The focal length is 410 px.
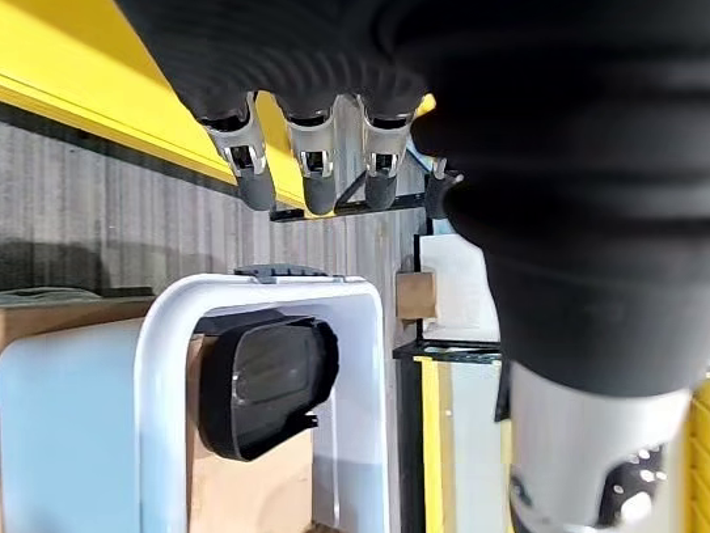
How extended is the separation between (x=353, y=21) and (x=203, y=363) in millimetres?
355

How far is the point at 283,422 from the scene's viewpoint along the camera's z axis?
1.500 ft

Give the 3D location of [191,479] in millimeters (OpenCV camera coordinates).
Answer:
(-142, 186, 341)

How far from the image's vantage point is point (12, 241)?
2.049 ft

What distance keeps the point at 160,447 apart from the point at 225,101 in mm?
242

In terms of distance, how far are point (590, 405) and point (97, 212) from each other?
34.76 inches

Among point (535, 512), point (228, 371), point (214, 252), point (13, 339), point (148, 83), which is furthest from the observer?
point (214, 252)

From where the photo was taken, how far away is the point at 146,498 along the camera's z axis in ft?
0.83

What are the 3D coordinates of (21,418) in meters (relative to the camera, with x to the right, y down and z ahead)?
(-0.333, 0.152, 0.390)

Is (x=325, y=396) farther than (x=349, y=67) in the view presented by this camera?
Yes

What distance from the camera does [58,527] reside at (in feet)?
1.18

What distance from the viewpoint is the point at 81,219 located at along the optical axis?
73.6 centimetres

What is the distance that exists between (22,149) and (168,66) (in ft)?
2.50

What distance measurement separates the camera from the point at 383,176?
6.77 inches

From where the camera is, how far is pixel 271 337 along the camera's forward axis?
43.7 centimetres

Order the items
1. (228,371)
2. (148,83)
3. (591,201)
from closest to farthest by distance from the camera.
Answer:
(591,201), (228,371), (148,83)

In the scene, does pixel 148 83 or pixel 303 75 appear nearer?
pixel 303 75

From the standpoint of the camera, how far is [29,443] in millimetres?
383

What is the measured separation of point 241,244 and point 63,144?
54.2cm

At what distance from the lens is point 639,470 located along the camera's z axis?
0.213 feet

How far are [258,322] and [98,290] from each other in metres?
0.51

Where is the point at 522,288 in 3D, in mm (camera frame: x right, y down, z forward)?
(26, 4, 64)

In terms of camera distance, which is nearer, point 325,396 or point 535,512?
point 535,512
